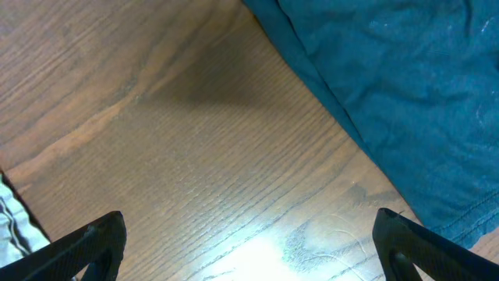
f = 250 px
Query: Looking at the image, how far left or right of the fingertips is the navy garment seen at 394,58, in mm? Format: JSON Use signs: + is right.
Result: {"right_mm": 133}
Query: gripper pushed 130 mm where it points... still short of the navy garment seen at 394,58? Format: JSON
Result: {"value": true}
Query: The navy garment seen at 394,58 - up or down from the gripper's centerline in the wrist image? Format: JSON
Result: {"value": "up"}
